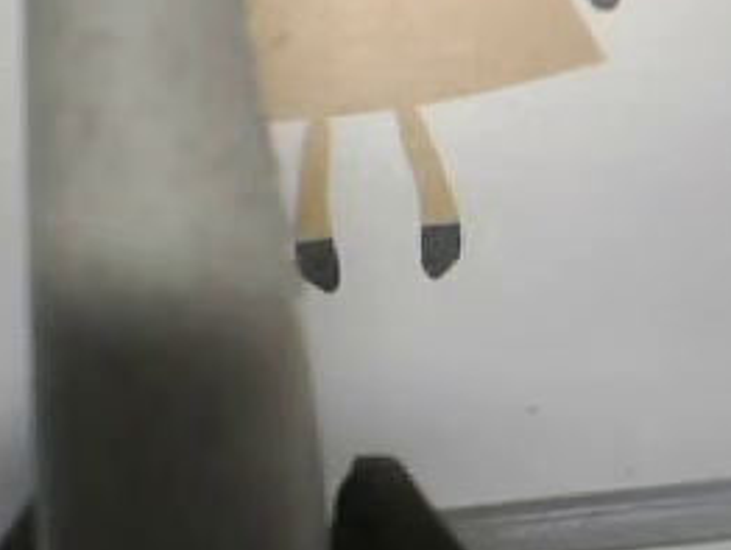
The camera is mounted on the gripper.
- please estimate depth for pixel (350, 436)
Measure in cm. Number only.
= 18.4
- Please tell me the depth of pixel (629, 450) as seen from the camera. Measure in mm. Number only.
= 185
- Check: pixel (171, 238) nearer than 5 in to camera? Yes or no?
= Yes
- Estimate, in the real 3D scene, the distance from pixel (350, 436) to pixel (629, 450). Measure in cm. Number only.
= 3.7
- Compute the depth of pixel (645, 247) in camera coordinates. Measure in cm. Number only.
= 18.2
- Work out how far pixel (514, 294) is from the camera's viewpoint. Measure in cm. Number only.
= 18.3
